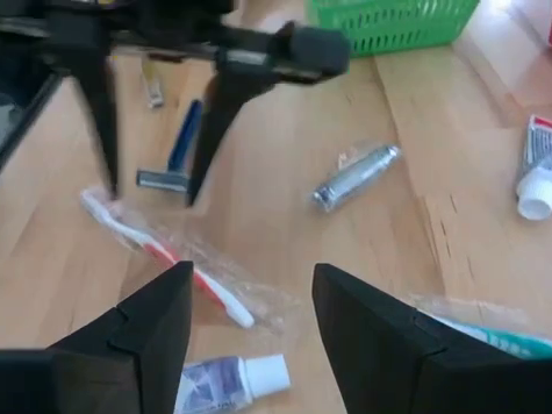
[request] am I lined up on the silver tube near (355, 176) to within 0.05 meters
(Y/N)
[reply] N.
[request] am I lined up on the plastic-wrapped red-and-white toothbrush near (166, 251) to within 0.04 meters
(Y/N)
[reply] N.
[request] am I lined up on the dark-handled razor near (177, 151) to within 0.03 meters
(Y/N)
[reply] N.
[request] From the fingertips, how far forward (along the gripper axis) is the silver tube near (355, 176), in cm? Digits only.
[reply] 14.7
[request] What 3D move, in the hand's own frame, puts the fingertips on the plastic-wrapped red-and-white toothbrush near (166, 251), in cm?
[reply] 4.9 to the left, 5.3 down, 12.2 forward
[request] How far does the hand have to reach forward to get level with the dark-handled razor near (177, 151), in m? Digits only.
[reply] 0.202
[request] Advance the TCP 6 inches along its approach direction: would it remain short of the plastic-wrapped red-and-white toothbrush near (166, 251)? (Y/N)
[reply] N.
